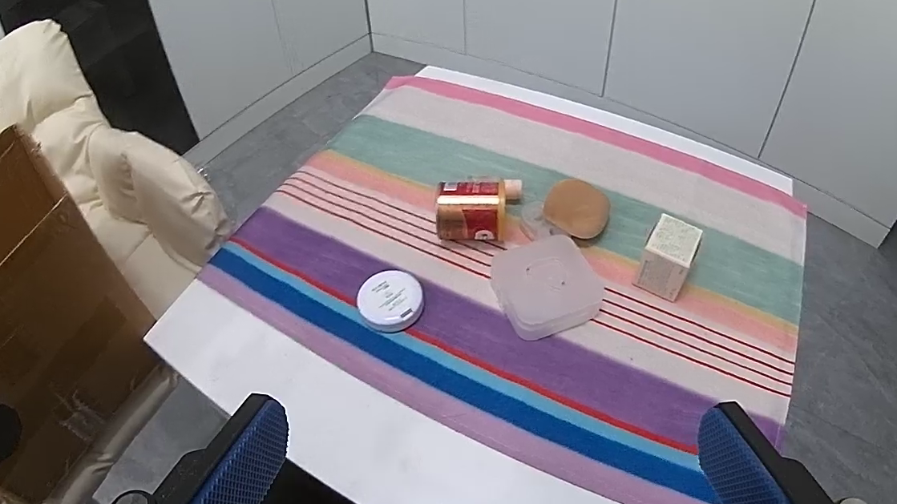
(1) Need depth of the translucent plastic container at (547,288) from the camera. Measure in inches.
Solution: 16.9 inches
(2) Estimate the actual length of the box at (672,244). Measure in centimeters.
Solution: 6.9 centimeters
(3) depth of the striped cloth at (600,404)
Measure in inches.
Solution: 14.2 inches
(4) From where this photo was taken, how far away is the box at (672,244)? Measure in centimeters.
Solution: 39.7 centimeters
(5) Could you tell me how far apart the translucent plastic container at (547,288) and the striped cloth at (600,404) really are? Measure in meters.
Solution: 0.115 meters
